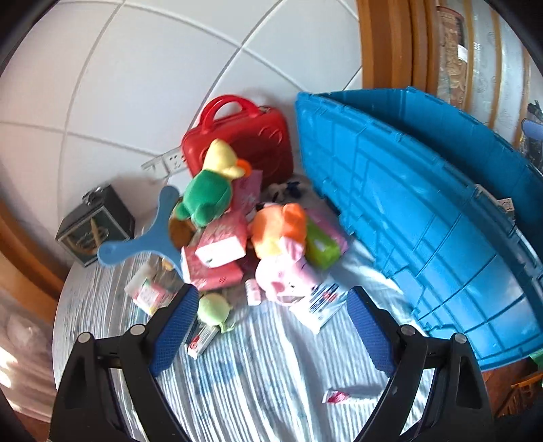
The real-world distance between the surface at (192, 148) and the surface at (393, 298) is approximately 592 millimeters.
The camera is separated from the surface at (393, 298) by 377 millimeters.
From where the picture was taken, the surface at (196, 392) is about 303 millimeters away.
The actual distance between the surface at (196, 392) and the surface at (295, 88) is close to 901 millimeters.
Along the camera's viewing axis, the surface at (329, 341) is 351 millimeters out.
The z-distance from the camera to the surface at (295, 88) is 609 millimeters.
